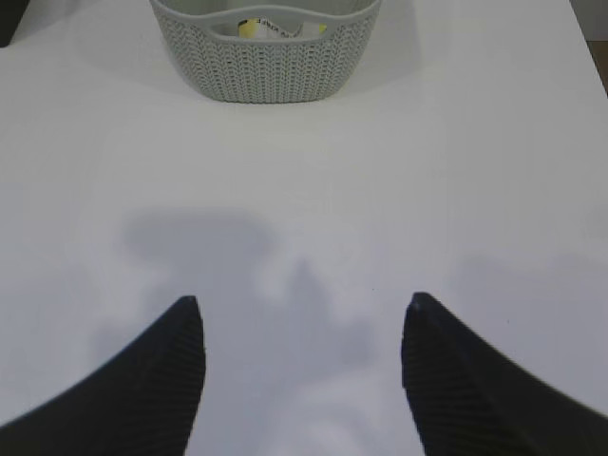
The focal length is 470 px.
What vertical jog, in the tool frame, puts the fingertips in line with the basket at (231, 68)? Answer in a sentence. Seen from the wrist camera, the basket sits off the gripper axis vertically, at 30mm up.
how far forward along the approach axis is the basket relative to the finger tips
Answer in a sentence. The approach-axis offset between the TCP and the basket is 224mm.
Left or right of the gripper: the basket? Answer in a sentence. Relative to the gripper, the basket is on the left.
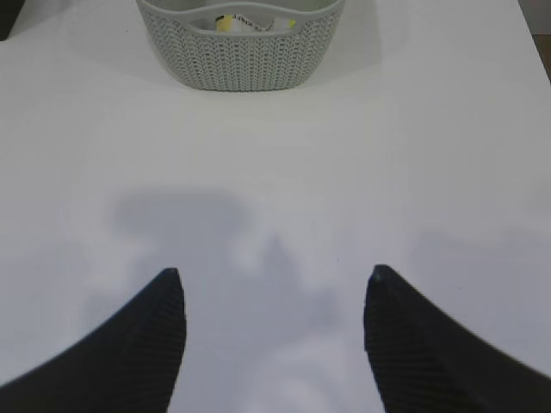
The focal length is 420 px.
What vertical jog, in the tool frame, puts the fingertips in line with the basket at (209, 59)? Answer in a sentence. Seen from the wrist camera, the basket sits off the gripper axis vertically, at 32mm up.
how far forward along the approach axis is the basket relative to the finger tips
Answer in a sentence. The approach-axis offset between the TCP and the basket is 223mm.
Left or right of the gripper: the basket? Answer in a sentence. Relative to the gripper, the basket is on the left.
